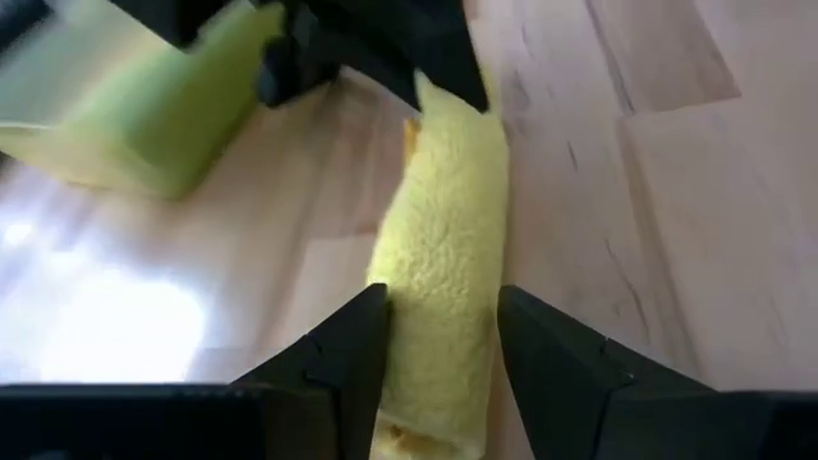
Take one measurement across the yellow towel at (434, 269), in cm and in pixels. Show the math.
Actual size ≈ 3.8 cm
Edges: (371, 263), (500, 276)
Size in pixels = √((500 − 371)² + (276 − 263)²) = 130 px
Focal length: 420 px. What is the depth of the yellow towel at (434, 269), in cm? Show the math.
Depth = focal length × actual size / size in pixels = 420 × 3.8 / 130 = 12.3 cm
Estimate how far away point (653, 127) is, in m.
0.160
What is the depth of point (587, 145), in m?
0.165
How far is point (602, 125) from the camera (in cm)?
16.8
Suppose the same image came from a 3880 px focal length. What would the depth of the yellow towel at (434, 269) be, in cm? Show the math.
Depth = focal length × actual size / size in pixels = 3880 × 3.8 / 130 = 113.4 cm
